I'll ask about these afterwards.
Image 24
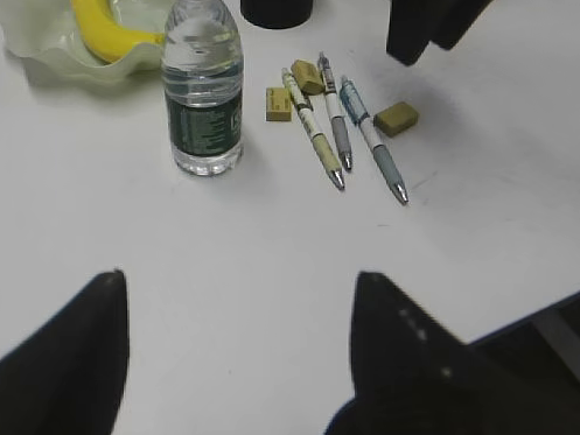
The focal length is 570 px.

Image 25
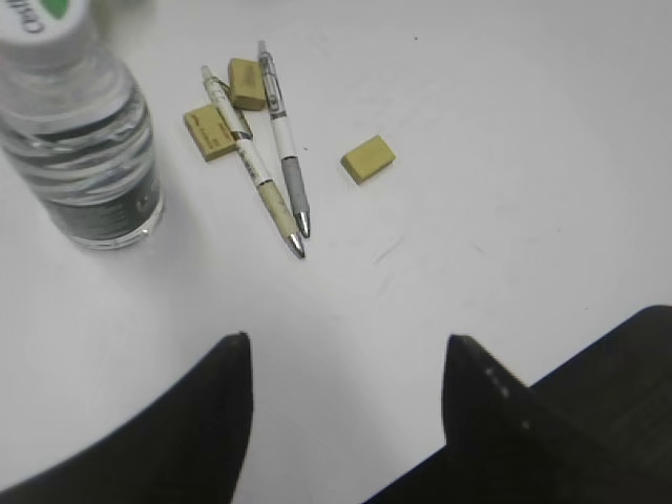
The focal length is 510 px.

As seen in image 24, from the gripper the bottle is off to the left.
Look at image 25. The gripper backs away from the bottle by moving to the right.
